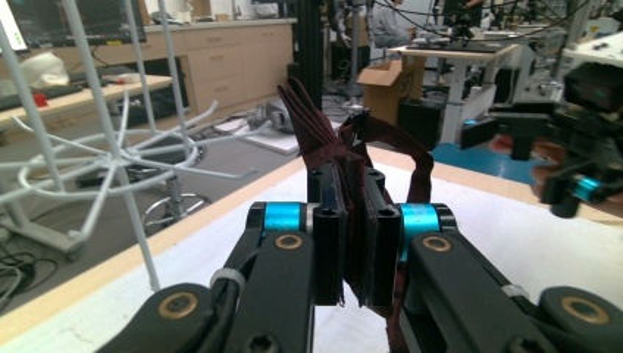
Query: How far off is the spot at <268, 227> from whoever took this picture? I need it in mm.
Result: I'd estimate 84 mm.
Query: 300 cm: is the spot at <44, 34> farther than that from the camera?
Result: no
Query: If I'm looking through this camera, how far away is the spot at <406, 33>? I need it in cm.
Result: Depth: 369.0 cm.
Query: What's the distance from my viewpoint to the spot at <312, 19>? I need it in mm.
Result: Maybe 1497 mm.
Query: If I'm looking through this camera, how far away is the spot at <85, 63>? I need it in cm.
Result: Roughly 18.4 cm.
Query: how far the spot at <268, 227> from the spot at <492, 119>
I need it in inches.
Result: Just about 11.6 in.
